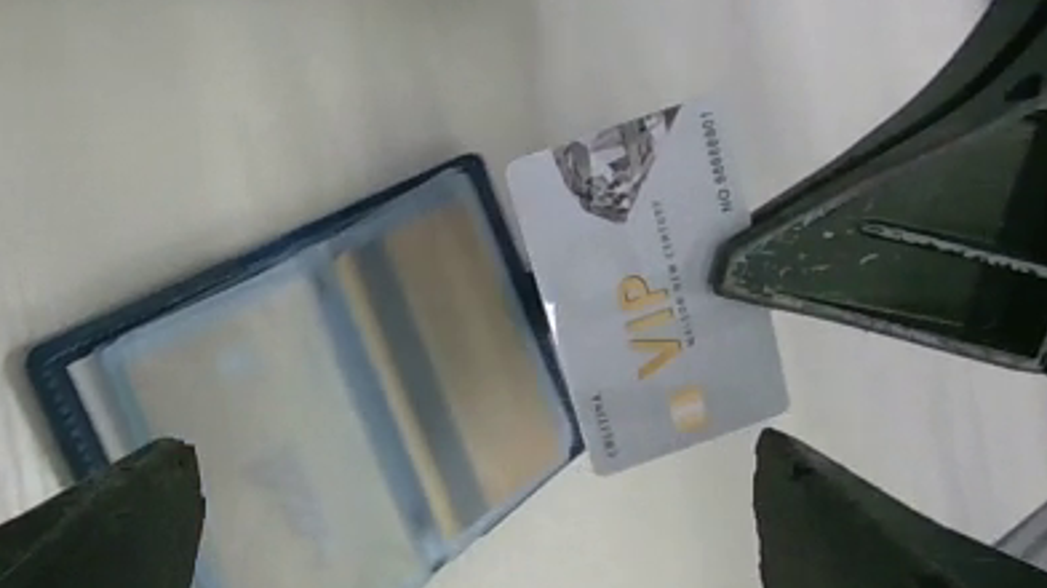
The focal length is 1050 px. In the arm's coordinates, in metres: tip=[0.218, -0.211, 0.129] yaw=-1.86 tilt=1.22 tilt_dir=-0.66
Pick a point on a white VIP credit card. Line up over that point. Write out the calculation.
White VIP credit card: at (626, 212)
Where the gripper would land: (105, 490)
Offset right in the image ≈ 0.084 m
Offset up in the image ≈ 0.064 m
Image right, in the arm's axes = (cos(yaw), sin(yaw)) = (cos(-1.86), sin(-1.86)) = (-0.285, -0.958)
Image up, in the arm's axes = (-sin(yaw), cos(yaw)) = (0.958, -0.285)
Move = offset right * image right + offset up * image up = 0.084 * (-0.285, -0.958) + 0.064 * (0.958, -0.285) = (0.037, -0.099) m
Goal = tip + move = (0.218, -0.211) + (0.037, -0.099) = (0.255, -0.310) m
Distance to move = sqrt(0.037^2 + (-0.099)^2) = 0.106 m
Lined up already (within 0.02 m)? 0.106 >= 0.02, so no
